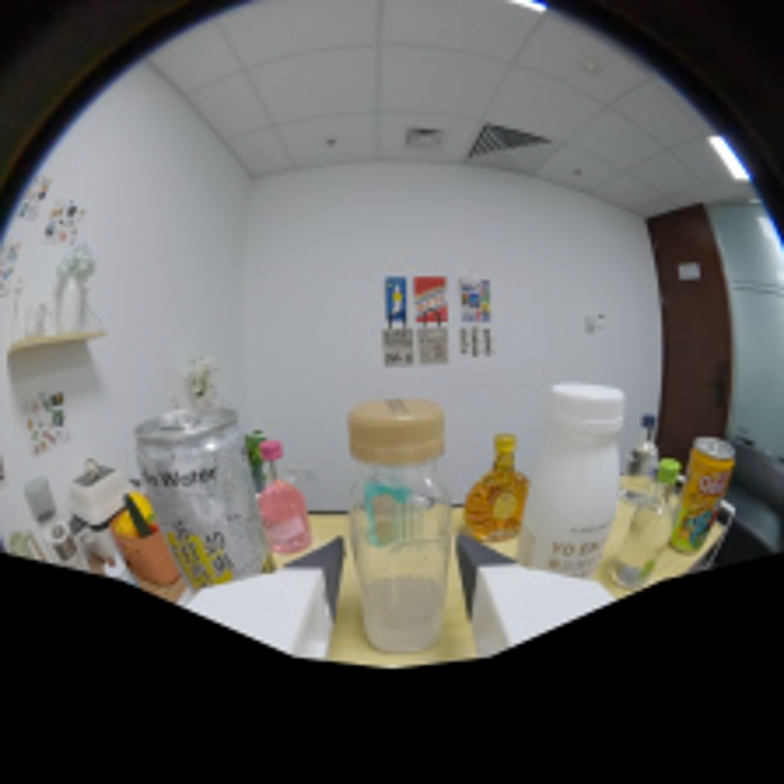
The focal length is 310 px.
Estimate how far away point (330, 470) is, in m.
2.030
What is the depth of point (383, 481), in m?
0.112
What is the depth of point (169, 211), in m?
0.869
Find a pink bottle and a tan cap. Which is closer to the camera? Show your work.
Pink bottle: at (285, 512), depth ≈ 22.3 cm
Tan cap: at (379, 432), depth ≈ 10.8 cm
Comparison: 10.8 < 22.3
Closer to the camera: tan cap
